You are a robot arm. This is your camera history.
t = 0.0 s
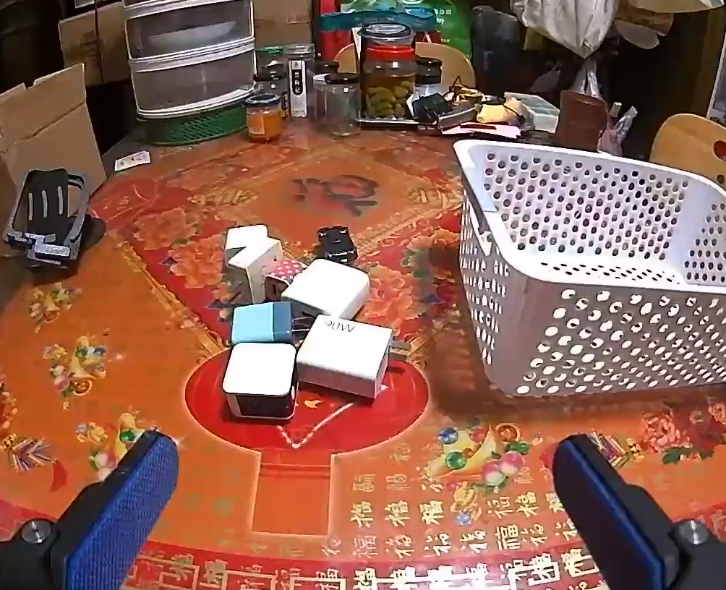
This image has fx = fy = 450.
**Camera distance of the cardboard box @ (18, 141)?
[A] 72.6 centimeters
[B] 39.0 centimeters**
[B]

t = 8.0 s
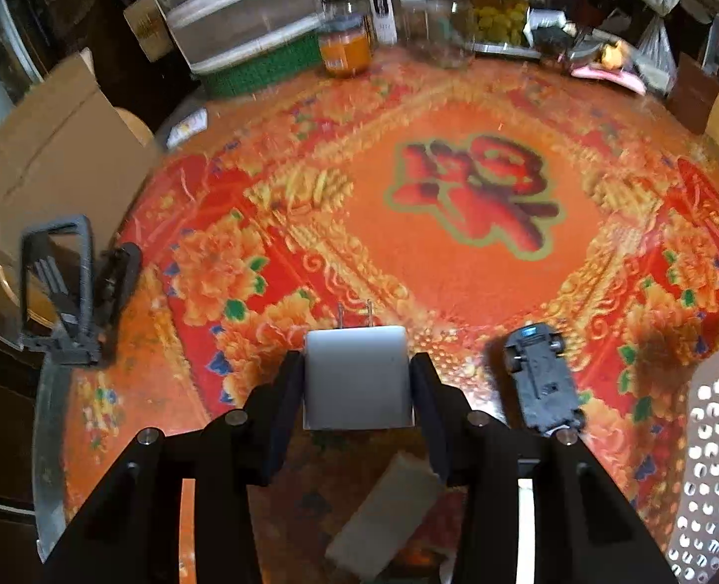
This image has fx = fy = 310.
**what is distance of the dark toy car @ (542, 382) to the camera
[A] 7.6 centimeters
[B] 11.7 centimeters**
[B]

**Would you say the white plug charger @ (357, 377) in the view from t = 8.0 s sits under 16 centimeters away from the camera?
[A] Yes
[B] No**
[A]

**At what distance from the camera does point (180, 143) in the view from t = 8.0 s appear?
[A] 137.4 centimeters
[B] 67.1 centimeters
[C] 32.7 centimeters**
[C]

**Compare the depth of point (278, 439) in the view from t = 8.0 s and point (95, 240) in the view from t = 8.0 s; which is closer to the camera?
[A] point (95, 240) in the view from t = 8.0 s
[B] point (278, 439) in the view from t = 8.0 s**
[B]

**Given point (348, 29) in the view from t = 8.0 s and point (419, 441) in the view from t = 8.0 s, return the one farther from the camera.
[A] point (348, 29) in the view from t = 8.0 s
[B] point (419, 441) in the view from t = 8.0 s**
[A]

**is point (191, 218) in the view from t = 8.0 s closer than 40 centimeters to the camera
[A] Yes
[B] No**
[A]

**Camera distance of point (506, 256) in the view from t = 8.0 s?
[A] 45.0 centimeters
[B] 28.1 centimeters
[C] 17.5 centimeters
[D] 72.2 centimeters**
[C]

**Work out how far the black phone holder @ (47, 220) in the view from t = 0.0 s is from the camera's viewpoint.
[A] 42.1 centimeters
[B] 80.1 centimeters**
[A]

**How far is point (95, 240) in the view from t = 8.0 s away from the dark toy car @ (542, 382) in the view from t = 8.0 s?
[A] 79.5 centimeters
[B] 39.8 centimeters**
[B]

